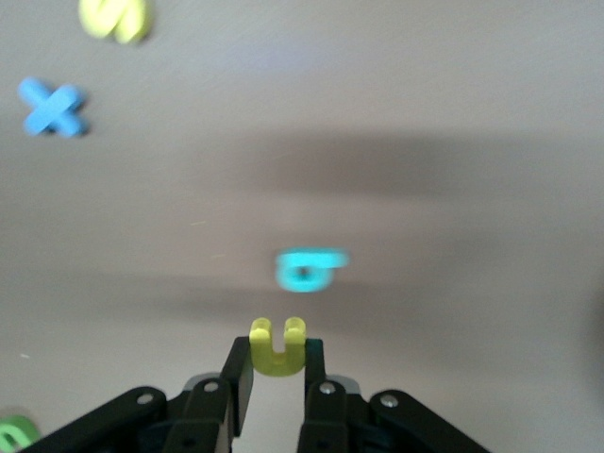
Roughly how far is the surface at <261, 397> from the surface at <72, 211> in the actual scene?
16.5 centimeters or so.
Roughly how far is the surface at <328, 373> from the surface at <351, 15> in the actual scene?
20.6 centimeters or so.
Roughly how far is the surface at <107, 303> from the surface at <115, 169> in the actual scene?
8.4 centimeters or so.
Tell me whether the surface at <115, 169> is closer to the camera than the surface at <261, 397>. Yes or no?
yes
Please tell me whether the surface at <72, 211> or the surface at <351, 15> is farther from the camera.
The surface at <72, 211> is farther.
What's the z-distance of the surface at <328, 373> from the camera?
That's 23.8 centimeters.
The surface at <107, 303> or the surface at <302, 87>: which one is nearer the camera?
Going with the surface at <302, 87>.
